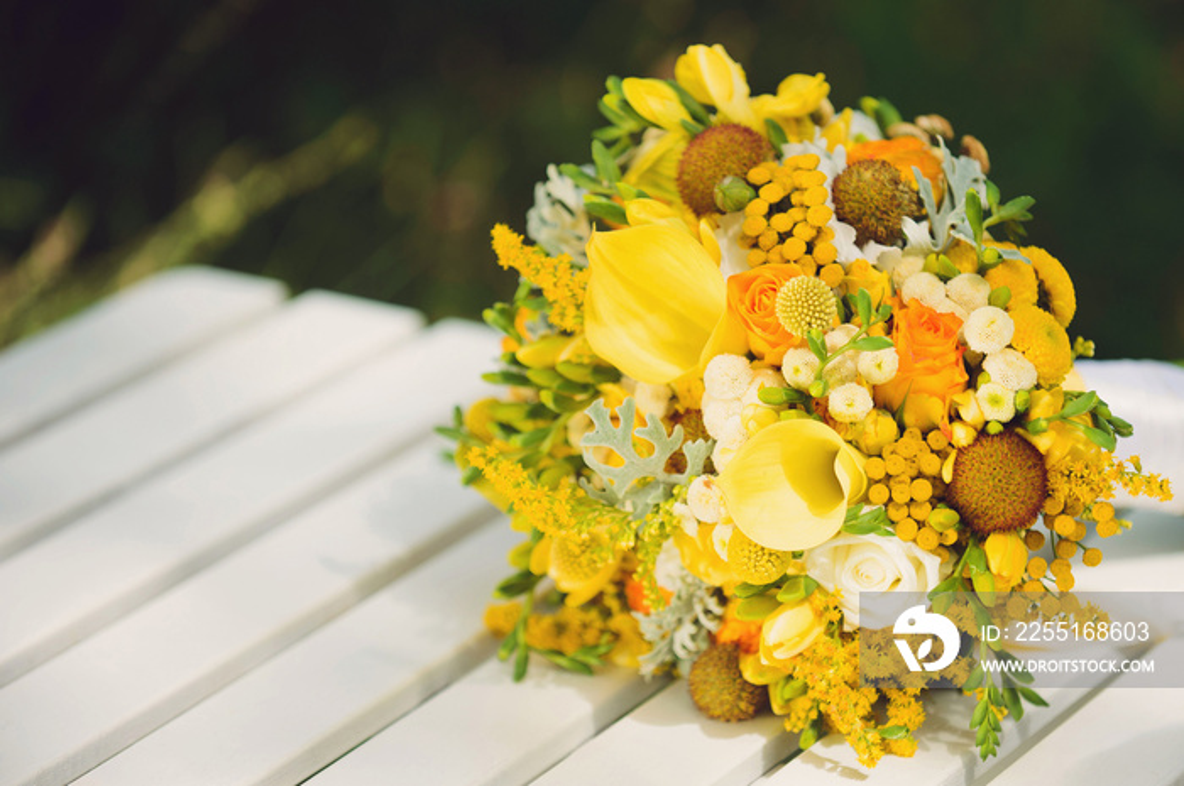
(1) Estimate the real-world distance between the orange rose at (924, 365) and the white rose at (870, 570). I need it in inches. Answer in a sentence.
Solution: The direct distance between the orange rose at (924, 365) and the white rose at (870, 570) works out to 3.1 inches.
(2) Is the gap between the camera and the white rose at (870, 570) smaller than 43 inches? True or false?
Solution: true
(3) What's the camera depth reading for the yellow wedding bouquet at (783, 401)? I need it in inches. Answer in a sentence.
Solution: The yellow wedding bouquet at (783, 401) sits 27.4 inches from the camera.
